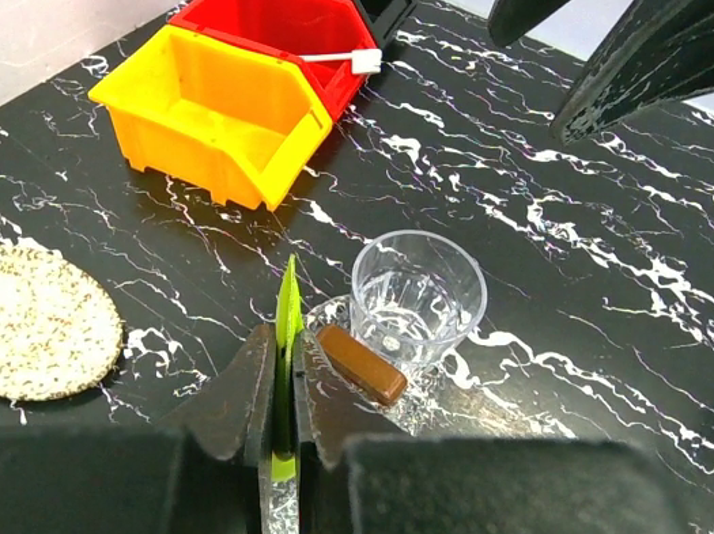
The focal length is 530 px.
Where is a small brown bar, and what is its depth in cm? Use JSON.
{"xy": [371, 367], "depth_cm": 30.7}
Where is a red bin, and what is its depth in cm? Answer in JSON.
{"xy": [253, 11], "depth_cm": 58.2}
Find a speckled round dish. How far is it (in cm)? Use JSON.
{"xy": [23, 326], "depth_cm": 40.4}
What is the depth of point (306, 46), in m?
0.58
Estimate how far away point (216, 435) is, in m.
0.08
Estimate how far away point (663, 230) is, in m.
0.47
